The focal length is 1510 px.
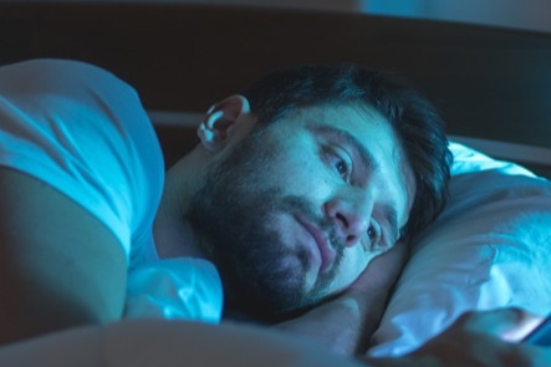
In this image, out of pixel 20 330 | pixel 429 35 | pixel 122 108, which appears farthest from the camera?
pixel 429 35

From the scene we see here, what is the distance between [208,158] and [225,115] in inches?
2.6

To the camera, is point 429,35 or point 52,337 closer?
point 52,337

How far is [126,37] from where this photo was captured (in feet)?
6.31

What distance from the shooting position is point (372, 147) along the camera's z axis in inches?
59.8

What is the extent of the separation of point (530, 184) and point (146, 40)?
1.88ft

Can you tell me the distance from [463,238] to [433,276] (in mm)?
78

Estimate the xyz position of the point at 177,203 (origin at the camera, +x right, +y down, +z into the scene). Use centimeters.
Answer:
(-10, 2, 159)

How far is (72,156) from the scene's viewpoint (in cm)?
134

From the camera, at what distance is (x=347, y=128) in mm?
1535

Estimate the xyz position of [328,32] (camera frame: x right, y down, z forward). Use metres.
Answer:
(0.07, -0.18, 1.86)

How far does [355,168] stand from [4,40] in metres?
0.64

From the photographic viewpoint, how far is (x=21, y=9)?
1.95m

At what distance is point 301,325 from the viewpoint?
4.58 feet

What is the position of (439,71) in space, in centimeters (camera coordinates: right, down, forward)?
(20, -13, 180)

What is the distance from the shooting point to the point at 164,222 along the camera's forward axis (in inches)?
62.3

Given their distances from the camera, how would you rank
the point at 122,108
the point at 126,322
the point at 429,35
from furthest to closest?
the point at 429,35
the point at 122,108
the point at 126,322

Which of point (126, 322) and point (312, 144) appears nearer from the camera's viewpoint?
point (126, 322)

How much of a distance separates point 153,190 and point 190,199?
170 mm

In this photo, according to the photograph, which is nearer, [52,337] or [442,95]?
[52,337]

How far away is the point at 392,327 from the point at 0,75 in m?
0.44

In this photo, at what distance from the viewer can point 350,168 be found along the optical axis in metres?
1.51

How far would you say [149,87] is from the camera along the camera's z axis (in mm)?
1923
